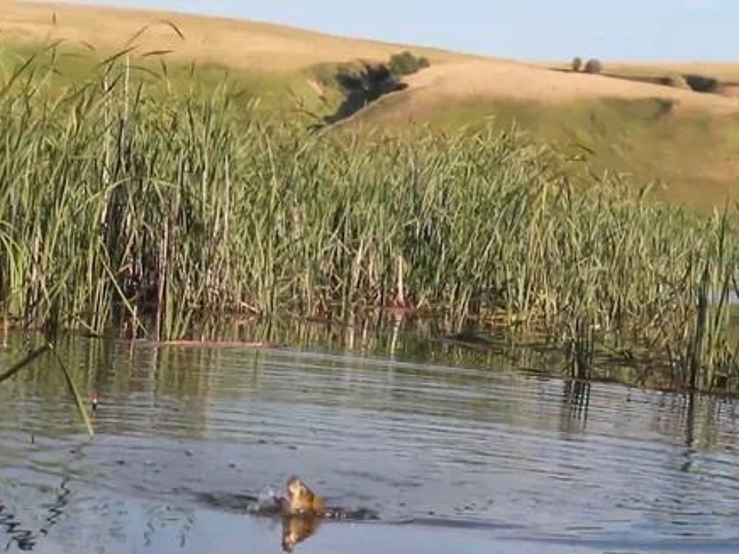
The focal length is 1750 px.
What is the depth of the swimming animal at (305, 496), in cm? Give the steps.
Edges: (280, 502), (324, 502)
Real size ≈ 14.2 cm
Size in the image = 324 - 280 = 44 px
Distance from the camera = focal length · real size / size in the image = 1750 · 14.2 / 44 = 564.8 cm
